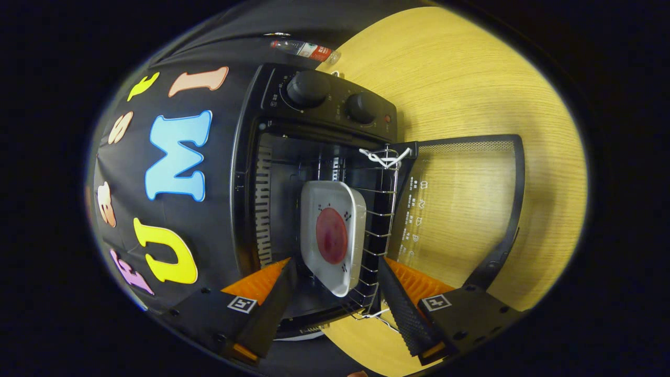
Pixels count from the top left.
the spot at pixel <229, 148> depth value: 0.482 meters.
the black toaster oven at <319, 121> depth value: 0.129 meters.
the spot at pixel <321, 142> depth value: 0.147 meters.
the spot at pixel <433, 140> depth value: 0.132 meters.
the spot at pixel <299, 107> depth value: 0.117 meters.
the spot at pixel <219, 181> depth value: 0.478 meters.
